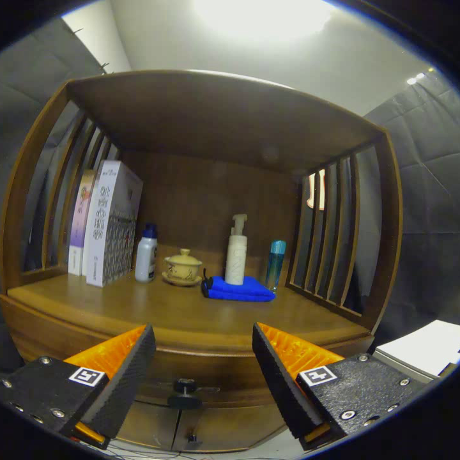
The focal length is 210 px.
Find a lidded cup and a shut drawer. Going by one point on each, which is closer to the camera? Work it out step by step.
Lidded cup: at (183, 266), depth ≈ 40.4 cm
Shut drawer: at (197, 377), depth ≈ 17.4 cm
Comparison: 17.4 < 40.4
Closer to the camera: shut drawer
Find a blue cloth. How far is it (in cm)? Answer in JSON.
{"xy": [237, 289], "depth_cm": 37.3}
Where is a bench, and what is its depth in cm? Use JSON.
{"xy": [184, 313], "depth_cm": 28.0}
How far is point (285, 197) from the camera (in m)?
0.533
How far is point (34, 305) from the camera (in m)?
0.186
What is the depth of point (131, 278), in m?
0.412
